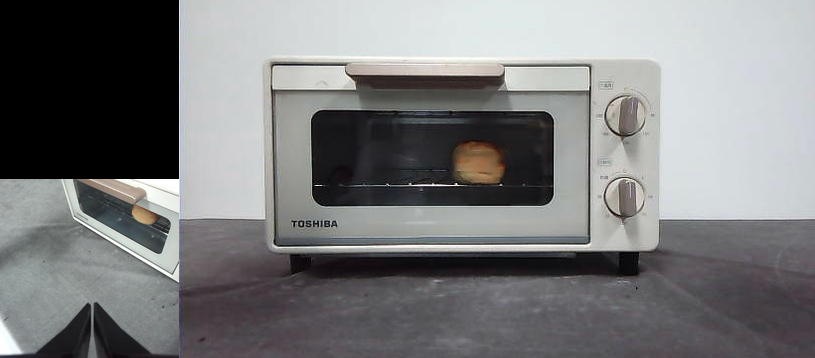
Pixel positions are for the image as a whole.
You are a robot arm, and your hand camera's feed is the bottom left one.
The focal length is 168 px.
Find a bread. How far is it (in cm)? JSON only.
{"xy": [144, 215], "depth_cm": 30.0}
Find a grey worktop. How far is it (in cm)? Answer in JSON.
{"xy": [44, 272], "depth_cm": 42.1}
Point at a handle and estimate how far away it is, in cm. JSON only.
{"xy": [118, 189], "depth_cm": 24.9}
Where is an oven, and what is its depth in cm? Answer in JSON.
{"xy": [178, 228], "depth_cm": 24.8}
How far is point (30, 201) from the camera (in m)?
0.59
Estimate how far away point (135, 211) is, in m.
0.31
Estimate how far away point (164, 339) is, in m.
0.31
